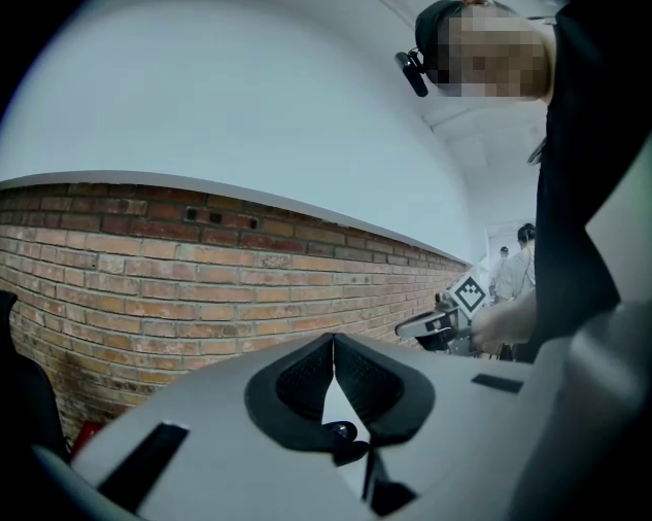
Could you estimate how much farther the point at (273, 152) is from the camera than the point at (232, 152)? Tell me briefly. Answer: 5.8 centimeters, approximately.
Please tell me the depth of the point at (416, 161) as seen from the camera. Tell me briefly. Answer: Roughly 85.9 centimeters from the viewpoint.
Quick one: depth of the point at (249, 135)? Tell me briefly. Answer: That's 32.9 centimeters.
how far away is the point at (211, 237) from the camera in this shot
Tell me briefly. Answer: The point at (211, 237) sits about 40.8 centimeters away.
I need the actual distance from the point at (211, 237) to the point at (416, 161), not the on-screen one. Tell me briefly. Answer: Just about 122.7 centimeters.
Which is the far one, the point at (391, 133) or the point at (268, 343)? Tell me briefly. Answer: That would be the point at (391, 133).
